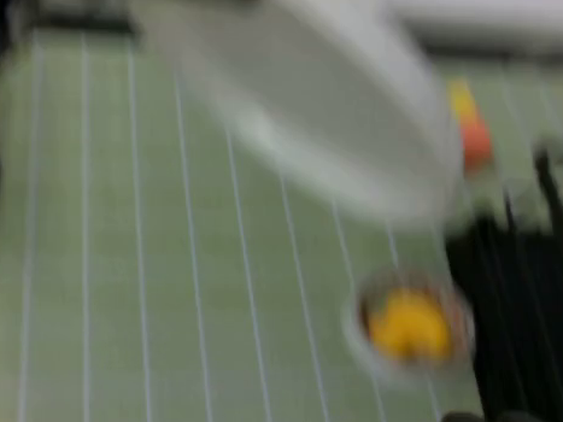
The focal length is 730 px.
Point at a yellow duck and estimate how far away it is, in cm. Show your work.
Position in the image: (410, 329)
Endpoints: (368, 323), (447, 326)
Span in the image = √((447 - 368)² + (326 - 323)²) = 79 px
Real span ≈ 5.5 cm
Distance from the camera = focal length × real span / span in the image = 730 × 5.5 / 79 = 50.8 cm
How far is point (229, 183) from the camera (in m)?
0.558
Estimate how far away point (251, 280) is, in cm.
51.8
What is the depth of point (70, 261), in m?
0.501
